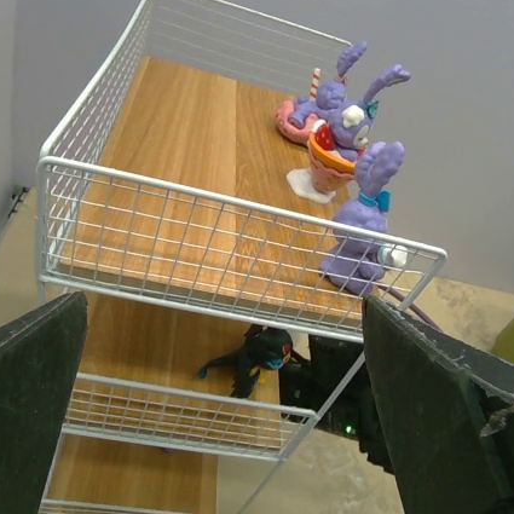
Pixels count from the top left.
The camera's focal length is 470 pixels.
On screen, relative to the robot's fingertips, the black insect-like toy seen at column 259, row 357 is lower.
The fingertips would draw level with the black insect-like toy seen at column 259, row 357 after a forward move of 3.9 inches.
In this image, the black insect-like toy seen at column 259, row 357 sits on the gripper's right.
